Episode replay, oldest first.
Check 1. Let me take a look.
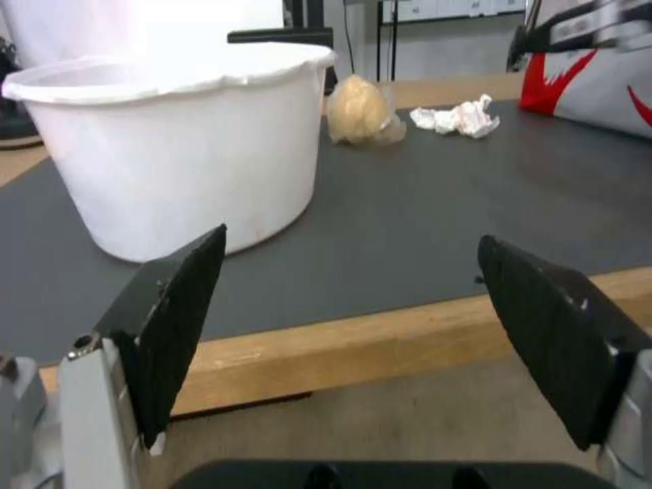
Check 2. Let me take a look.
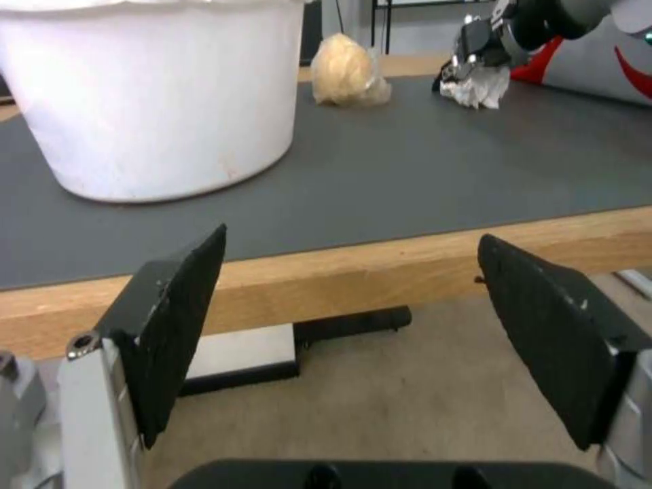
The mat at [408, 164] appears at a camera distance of 26.3 cm.
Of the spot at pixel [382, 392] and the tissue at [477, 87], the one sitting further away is the spot at pixel [382, 392].
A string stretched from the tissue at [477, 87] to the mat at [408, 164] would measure 18.2 cm.
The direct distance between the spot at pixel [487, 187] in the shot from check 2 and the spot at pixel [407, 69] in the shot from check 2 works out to 45.5 cm.
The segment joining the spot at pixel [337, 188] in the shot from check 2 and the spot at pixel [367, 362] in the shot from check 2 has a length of 101.7 cm.
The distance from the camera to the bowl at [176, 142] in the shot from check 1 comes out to 18.0 cm.
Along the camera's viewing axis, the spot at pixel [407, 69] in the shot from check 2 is 62.6 cm out.
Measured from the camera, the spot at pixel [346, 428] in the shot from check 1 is 105.8 cm away.
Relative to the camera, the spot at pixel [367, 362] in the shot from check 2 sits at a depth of 117.9 cm.
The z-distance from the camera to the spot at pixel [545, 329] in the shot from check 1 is 9.3 cm.
